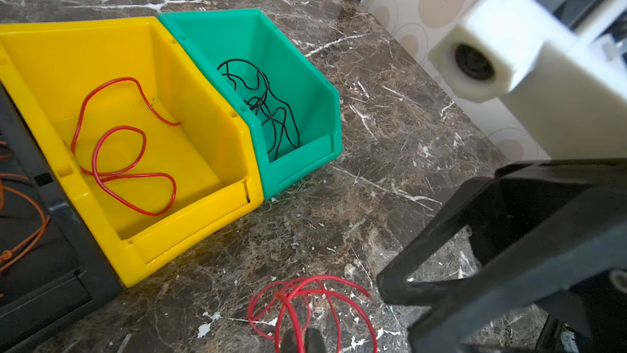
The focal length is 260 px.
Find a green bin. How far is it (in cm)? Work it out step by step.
Pixel: (331, 96)
Edges: (221, 10), (315, 169)
Size in pixels = √((315 - 221)² + (169 - 10)²) = 185 px
Real size ≈ 18.4 cm
Distance = focal length · real size / size in pixels = 260 · 18.4 / 185 = 25.9 cm
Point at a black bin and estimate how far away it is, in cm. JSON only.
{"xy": [64, 214], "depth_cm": 14.0}
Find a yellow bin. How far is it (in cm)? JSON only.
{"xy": [189, 242], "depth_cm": 19.6}
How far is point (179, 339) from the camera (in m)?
0.193
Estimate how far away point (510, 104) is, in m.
0.120
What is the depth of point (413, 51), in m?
0.662
